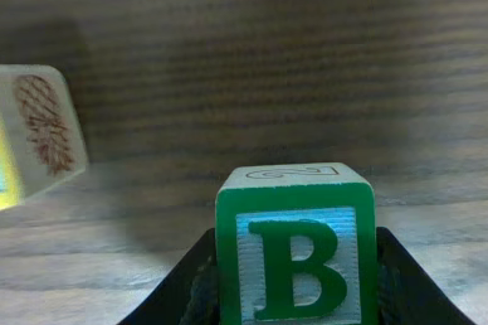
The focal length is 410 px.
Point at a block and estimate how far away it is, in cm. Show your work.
Pixel: (296, 209)
Edge pixels: (216, 251), (375, 248)
Size in pixels = √((375 - 216)² + (251 - 248)²) = 159 px
Physical size ≈ 3.0 cm
Depth = focal length × physical size / size in pixels = 410 × 3.0 / 159 = 7.7 cm
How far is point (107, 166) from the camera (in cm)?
11.2
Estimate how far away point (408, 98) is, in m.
0.114
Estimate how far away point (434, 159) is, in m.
0.116
